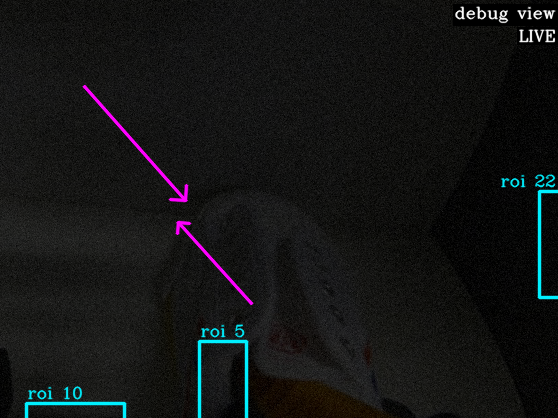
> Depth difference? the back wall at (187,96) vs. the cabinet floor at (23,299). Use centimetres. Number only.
3.9
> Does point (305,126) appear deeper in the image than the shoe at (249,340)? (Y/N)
Y
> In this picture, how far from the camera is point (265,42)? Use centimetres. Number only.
20.6
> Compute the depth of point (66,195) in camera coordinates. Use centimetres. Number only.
23.9
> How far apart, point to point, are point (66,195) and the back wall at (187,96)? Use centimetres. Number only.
10.0
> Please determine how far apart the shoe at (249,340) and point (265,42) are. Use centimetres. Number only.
15.7
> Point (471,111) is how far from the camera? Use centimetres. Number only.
26.0
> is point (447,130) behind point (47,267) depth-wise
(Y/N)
Y
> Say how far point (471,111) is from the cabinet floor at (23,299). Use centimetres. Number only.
27.8
